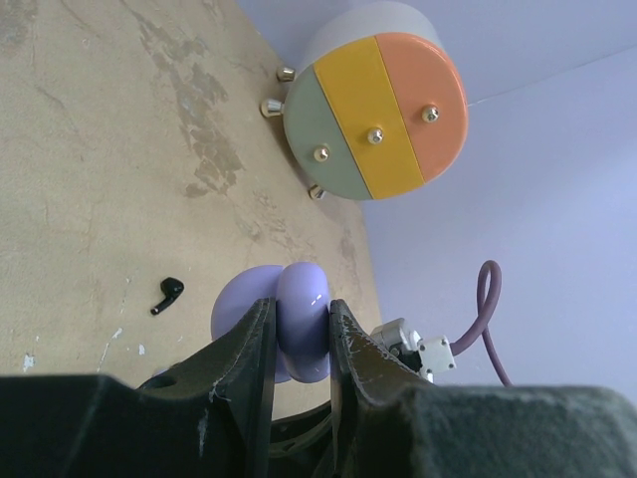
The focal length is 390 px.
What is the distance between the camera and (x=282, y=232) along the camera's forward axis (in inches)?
19.64

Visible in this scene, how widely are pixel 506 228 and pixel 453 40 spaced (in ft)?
1.24

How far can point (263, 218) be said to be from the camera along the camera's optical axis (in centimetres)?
46.3

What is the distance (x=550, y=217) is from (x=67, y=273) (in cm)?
81.8

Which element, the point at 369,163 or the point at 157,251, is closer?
the point at 157,251

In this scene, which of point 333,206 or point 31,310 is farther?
point 333,206

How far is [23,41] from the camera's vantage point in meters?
0.24

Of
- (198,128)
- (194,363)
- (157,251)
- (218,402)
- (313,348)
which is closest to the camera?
(218,402)

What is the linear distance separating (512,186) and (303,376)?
0.80 metres

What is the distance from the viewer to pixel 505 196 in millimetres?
811

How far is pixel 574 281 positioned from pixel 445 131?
0.45 m

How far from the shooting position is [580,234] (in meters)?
0.74

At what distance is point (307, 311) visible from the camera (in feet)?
0.45

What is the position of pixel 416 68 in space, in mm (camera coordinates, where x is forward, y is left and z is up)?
(455, -110, 206)

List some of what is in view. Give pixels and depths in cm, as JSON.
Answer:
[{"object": "lavender charging case", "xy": [301, 319], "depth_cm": 13.7}, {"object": "black earbud", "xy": [167, 295], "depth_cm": 29.0}]

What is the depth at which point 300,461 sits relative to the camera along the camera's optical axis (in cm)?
23.5

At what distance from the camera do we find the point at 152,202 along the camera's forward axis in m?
0.30

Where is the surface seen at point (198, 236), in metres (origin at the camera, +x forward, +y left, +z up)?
(0.345, 0.111, 0.005)
